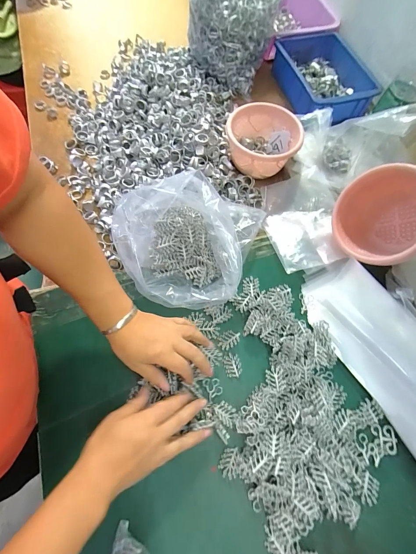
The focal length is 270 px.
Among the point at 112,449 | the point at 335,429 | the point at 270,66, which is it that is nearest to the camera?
the point at 112,449

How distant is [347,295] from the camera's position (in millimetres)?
420

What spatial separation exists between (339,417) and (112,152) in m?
0.61

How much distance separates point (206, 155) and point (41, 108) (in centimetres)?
41.5

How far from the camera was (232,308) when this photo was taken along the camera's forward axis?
0.45 metres

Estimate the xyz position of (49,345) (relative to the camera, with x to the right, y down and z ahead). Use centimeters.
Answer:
(-24.4, 10.6, 41.1)

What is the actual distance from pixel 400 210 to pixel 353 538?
48.8cm

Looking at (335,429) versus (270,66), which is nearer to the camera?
(335,429)

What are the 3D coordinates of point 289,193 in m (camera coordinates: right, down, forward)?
(0.163, -0.167, 0.533)

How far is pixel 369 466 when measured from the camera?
0.38 m

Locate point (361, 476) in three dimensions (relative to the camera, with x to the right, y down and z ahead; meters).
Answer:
(0.216, 0.280, 0.375)

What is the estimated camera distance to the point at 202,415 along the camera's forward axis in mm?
386

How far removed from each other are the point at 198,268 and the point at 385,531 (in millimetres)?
443

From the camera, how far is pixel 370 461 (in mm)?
383

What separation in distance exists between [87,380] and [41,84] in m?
0.71

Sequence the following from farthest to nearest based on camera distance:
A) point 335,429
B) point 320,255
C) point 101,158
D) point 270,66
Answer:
1. point 270,66
2. point 101,158
3. point 320,255
4. point 335,429

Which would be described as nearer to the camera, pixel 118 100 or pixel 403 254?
pixel 403 254

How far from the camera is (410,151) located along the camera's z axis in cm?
52.8

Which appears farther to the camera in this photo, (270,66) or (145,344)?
(270,66)

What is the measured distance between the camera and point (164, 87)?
58.6 cm

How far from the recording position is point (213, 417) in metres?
0.38

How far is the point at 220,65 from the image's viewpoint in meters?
0.62

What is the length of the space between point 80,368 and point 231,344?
0.765ft
